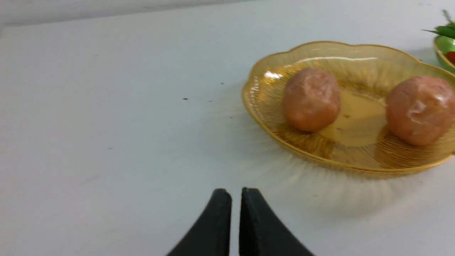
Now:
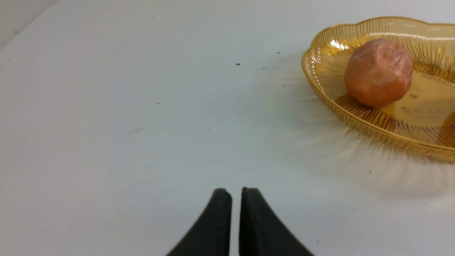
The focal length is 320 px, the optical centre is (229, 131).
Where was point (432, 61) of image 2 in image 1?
[359, 80]
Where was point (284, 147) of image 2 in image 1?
[235, 181]
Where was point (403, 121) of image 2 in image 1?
[340, 143]
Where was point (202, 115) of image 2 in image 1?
[151, 158]
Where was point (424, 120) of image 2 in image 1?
[357, 138]
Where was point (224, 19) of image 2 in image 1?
[166, 53]
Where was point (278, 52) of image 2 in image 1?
[221, 84]
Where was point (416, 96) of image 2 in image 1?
[349, 116]
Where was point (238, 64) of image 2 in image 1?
[185, 98]
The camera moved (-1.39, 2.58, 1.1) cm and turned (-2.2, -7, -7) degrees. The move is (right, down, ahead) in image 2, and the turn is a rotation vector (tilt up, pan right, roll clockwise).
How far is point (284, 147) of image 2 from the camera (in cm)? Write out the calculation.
Match in image 1: (235, 181)
Lens distortion: small
Corrected for the turn = (235, 181) rotated by (2.2, 7, 7) degrees = (269, 172)
Shift in y = 172 - 147 = 25 px
Pixels from centre = 172 - 131 = 41 px
Depth = (focal length * move down - pixels from centre * move ahead) / shift = (320 * 2.58 - 41 * 1.1) / 25 = (825.6 - 45.1) / 25 = 780.5 / 25 = 31.2 cm
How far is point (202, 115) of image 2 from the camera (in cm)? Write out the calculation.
Match in image 1: (151, 158)
Lens distortion: small
Corrected for the turn = (151, 158) rotated by (2.2, 7, 7) degrees = (190, 138)
Shift in y = 138 - 115 = 23 px
Pixels from centre = 138 - 131 = 7 px
Depth = (focal length * move down - pixels from centre * move ahead) / shift = (320 * 2.58 - 7 * 1.1) / 23 = (825.6 - 7.7) / 23 = 817.9 / 23 = 35.6 cm
